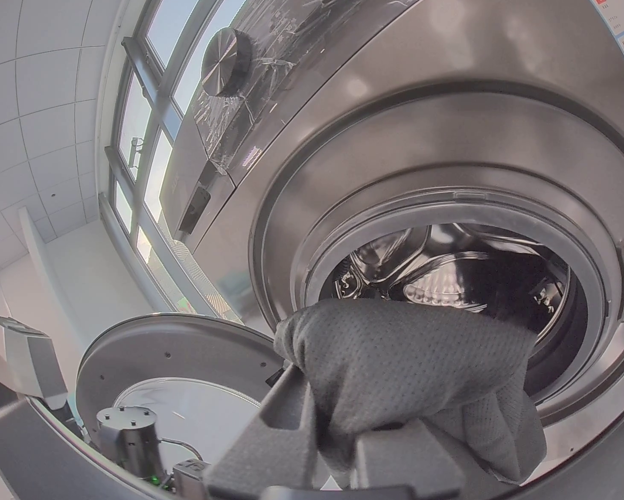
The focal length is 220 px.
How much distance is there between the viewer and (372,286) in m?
0.578

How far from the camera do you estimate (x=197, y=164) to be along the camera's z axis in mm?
219

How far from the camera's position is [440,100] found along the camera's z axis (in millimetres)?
101

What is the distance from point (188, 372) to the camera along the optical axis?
26.2cm

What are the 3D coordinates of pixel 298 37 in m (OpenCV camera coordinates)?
(-0.012, -0.138, 0.107)

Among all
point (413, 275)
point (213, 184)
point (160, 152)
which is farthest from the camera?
point (160, 152)

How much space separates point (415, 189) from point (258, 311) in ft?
0.906

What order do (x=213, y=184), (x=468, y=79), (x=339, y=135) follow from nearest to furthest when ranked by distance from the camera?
1. (x=468, y=79)
2. (x=339, y=135)
3. (x=213, y=184)

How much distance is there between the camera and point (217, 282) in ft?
1.148

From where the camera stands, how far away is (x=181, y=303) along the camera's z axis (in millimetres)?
2708

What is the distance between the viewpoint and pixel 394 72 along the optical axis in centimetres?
10.0

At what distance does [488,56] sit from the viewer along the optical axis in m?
0.069

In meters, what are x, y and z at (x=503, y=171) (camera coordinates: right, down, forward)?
(0.120, -0.047, 0.104)

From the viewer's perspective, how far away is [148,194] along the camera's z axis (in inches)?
84.27

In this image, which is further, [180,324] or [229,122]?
[180,324]

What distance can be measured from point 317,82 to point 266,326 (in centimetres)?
31.9

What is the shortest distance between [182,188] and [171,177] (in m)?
0.048

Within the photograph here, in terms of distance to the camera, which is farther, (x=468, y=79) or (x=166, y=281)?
(x=166, y=281)

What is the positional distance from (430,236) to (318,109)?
380 millimetres

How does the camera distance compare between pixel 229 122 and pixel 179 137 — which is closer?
pixel 229 122

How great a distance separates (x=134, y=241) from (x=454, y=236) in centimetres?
409.9

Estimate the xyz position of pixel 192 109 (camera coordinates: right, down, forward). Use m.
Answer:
(-0.136, -0.152, 0.202)

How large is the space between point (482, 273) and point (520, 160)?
1.345ft
